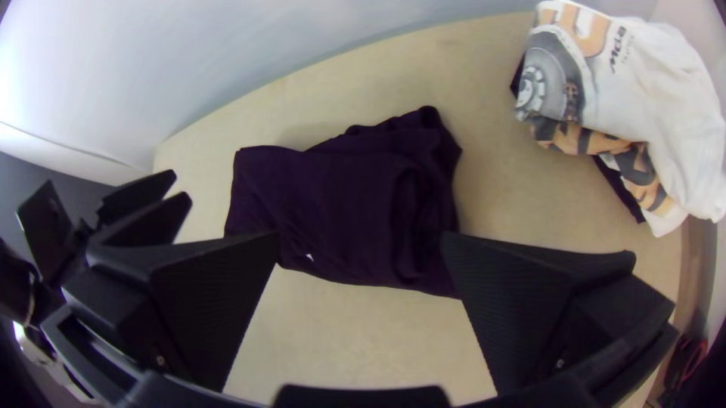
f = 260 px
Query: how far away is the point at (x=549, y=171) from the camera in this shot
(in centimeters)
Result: approximately 24.1 cm
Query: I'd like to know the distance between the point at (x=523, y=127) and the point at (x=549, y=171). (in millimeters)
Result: approximately 61 mm
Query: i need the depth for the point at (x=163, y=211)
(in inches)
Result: approximately 4.6 in
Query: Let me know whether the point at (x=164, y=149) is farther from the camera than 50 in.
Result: no
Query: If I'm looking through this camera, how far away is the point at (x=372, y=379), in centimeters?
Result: approximately 26.9 cm
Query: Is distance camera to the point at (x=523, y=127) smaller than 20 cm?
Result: no
